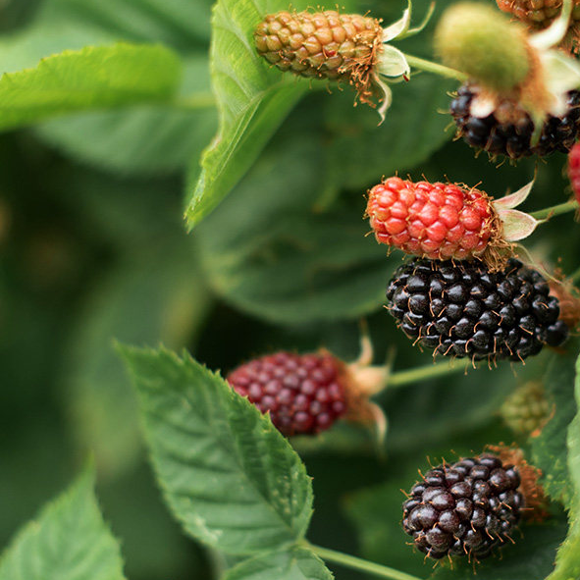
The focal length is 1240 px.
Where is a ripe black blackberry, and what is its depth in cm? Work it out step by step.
Location: (475, 308)
Edges: (387, 294), (565, 324)
Size in the image = sqrt((565 - 387)**2 + (324 - 294)**2) = 181 px
True size ~ 2.8 cm
Depth = focal length * true size / size in the image = 1240 * 2.8 / 181 = 19.2 cm
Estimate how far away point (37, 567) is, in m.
0.237
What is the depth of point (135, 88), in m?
0.251
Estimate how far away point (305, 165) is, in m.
0.268
